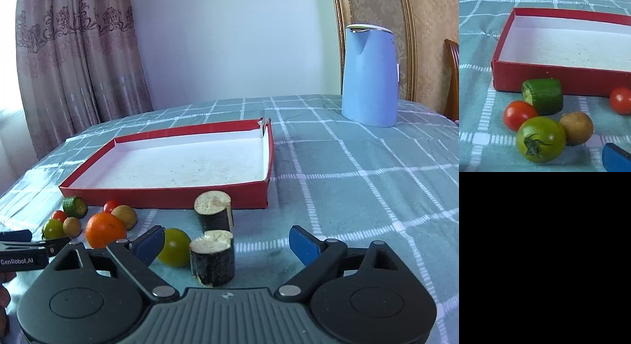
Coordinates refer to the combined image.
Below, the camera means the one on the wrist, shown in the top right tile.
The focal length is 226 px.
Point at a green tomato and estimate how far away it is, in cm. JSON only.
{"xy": [541, 138], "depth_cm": 14.3}
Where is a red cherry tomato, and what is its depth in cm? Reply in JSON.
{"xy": [520, 115], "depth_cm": 17.4}
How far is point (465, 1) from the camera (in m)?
0.508
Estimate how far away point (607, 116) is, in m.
0.198
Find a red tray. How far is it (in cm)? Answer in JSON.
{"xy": [595, 81], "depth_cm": 20.6}
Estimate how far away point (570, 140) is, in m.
0.164
